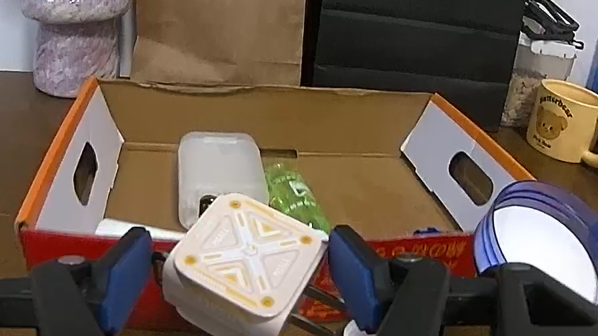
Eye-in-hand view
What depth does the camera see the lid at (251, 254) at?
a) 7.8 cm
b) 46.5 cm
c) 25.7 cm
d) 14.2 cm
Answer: d)
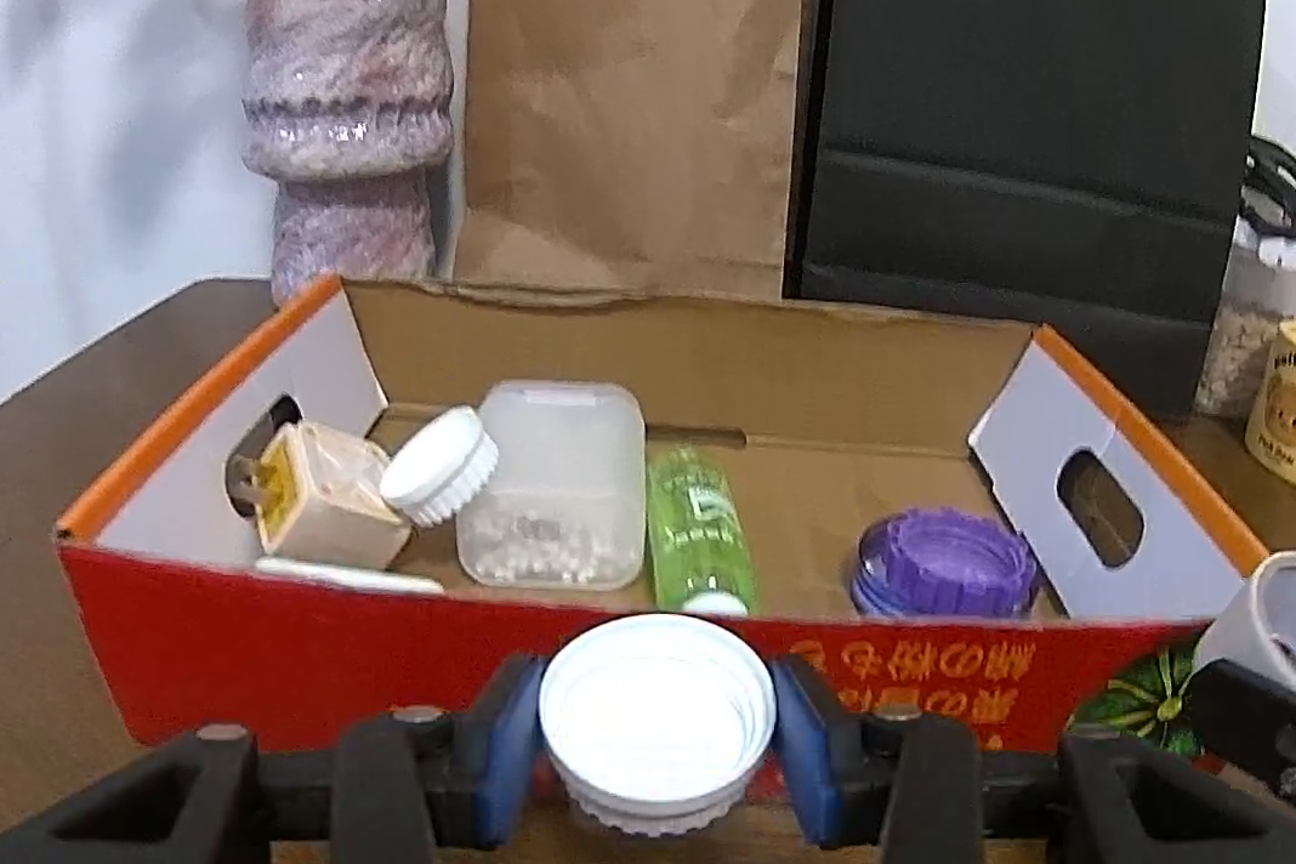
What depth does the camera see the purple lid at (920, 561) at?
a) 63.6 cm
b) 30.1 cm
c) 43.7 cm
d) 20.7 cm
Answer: b)
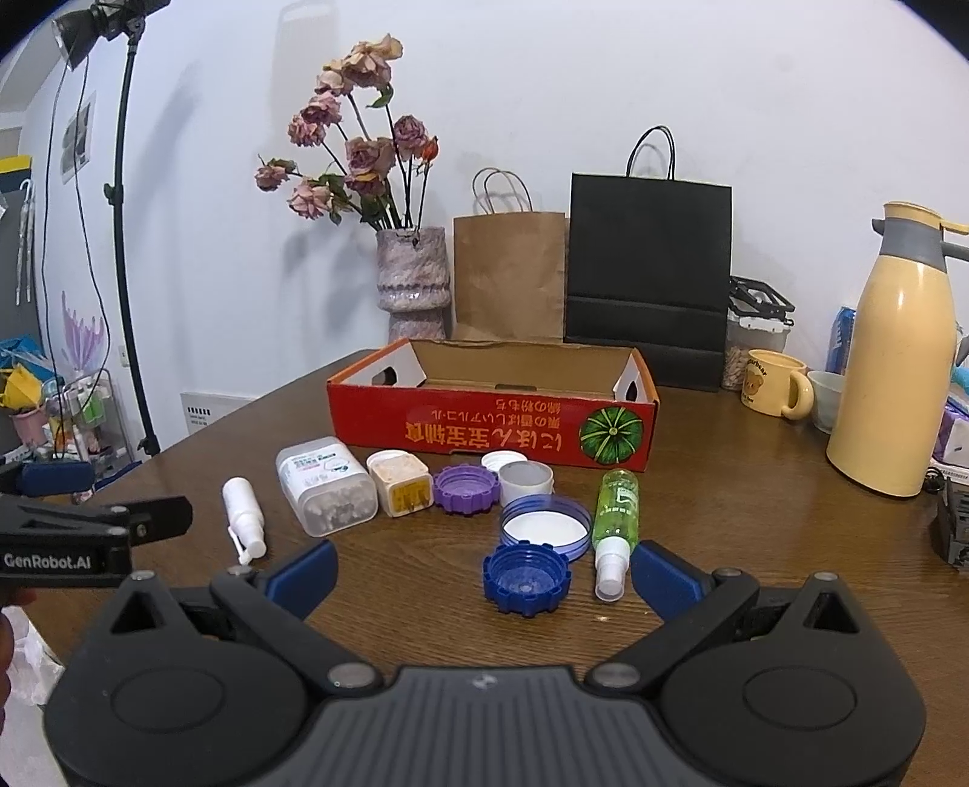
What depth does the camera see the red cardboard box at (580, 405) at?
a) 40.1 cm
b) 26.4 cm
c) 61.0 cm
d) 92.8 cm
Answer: a)
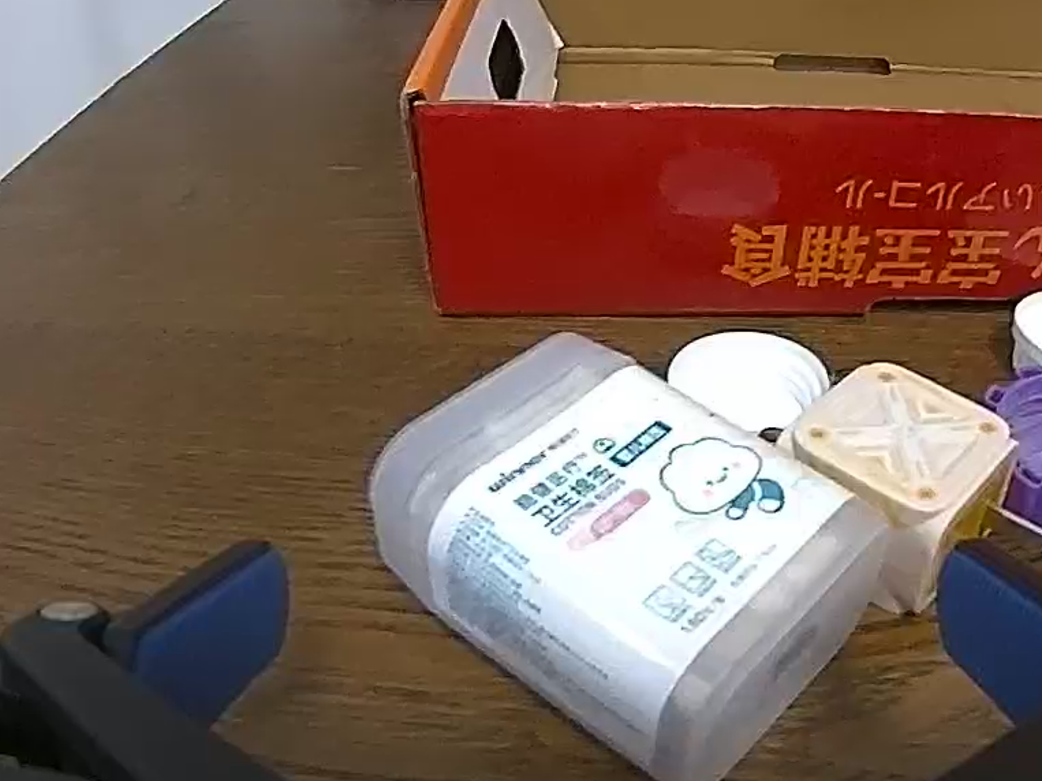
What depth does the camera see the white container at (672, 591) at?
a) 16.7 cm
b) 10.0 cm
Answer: a)
